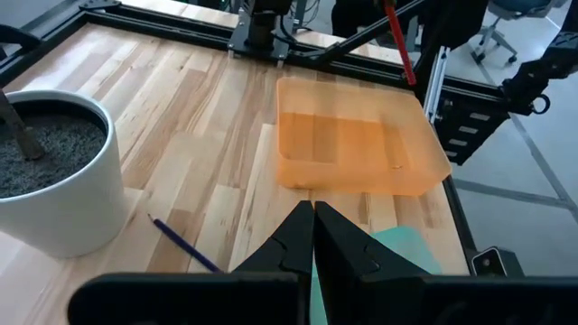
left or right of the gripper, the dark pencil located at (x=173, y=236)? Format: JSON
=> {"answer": "left"}
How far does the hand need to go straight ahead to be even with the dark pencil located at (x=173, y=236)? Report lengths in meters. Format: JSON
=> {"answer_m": 0.203}
